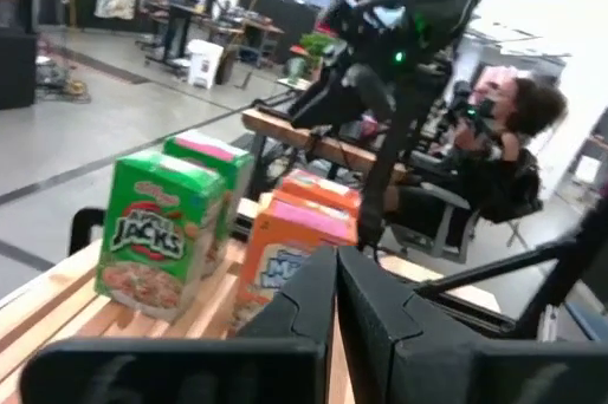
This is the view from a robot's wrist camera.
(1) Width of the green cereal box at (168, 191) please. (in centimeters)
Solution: 7.9cm
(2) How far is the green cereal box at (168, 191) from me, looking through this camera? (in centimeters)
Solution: 27.4cm
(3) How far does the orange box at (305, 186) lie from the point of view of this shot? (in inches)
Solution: 13.1in
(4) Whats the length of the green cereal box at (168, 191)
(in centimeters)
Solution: 12.5cm
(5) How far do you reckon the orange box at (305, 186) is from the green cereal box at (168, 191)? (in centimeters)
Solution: 11.4cm
